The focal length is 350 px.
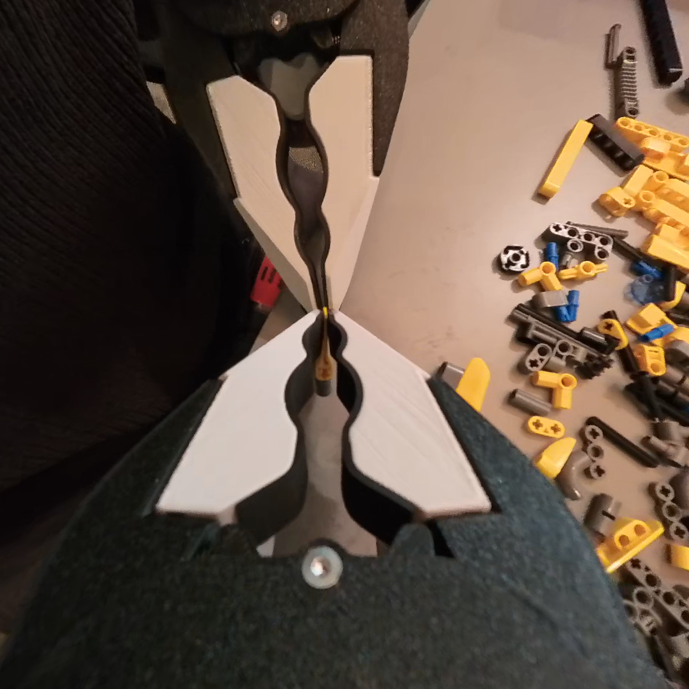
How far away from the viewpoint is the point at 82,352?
0.19m

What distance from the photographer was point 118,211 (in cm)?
19.2

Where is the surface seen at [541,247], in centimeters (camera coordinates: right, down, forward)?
(10.6, -5.2, 19.3)

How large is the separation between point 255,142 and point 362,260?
0.08 m

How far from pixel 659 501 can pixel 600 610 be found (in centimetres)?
14.5

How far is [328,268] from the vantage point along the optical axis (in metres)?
0.15

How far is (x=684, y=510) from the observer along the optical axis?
0.15m

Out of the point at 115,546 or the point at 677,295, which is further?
the point at 677,295

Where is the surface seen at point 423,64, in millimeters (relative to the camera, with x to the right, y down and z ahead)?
(51, -182, 230)

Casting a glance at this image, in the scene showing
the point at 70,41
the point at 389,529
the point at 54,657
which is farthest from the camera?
the point at 70,41

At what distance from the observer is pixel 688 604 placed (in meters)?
0.14

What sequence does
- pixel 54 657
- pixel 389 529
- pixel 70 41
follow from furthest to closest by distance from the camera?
pixel 70 41, pixel 389 529, pixel 54 657

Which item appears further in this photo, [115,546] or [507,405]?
[507,405]

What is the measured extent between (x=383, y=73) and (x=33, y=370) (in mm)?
214

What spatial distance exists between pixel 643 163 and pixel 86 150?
0.30 meters

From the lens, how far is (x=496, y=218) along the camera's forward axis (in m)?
0.20

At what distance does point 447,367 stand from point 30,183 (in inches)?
8.23

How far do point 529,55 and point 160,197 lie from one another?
0.834 feet

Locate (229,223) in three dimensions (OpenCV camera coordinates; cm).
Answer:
(-9.5, -10.0, 28.4)

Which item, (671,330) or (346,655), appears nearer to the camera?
(346,655)

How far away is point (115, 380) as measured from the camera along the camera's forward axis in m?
0.21

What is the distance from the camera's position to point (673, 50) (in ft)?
0.73

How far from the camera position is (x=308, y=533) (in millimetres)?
151
